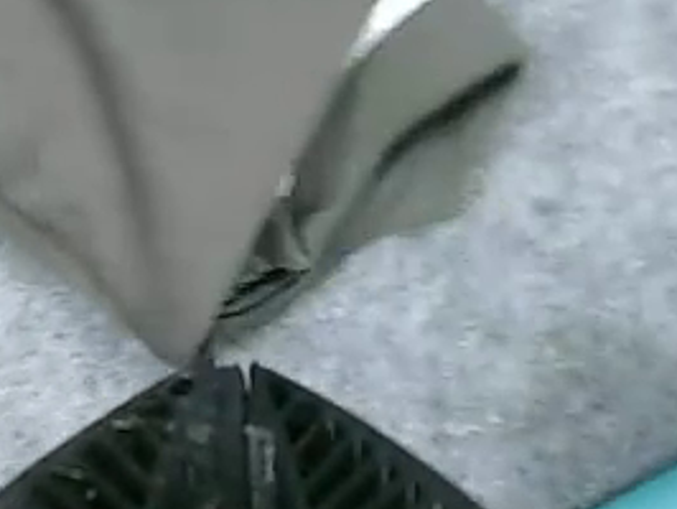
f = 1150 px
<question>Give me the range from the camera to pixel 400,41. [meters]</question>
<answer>Pixel 400,41 sits about 0.23 meters away.</answer>
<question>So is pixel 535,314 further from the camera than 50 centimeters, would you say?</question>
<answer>No.</answer>
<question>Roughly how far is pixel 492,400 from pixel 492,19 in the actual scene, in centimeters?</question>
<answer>Best guess: 9 centimeters.</answer>
